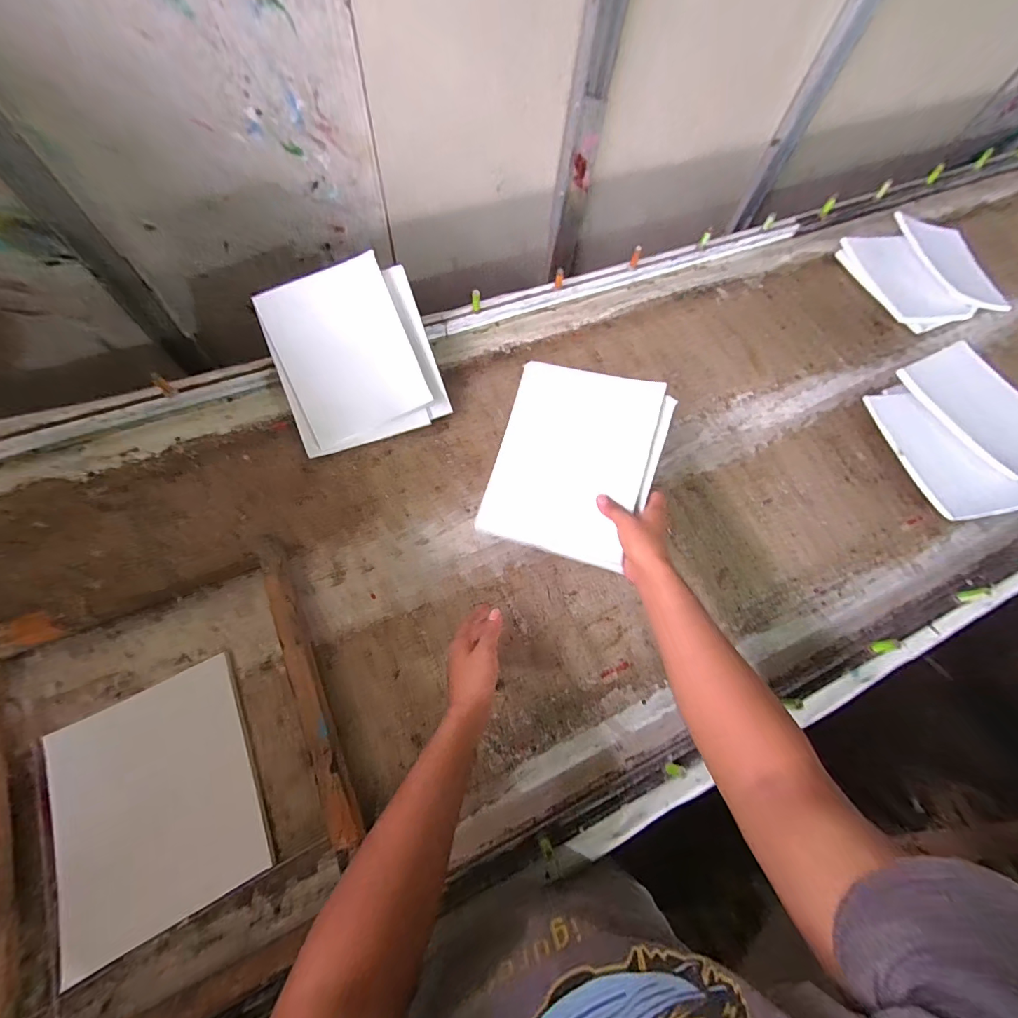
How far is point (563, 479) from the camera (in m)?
0.627
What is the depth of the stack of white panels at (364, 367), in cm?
75.9
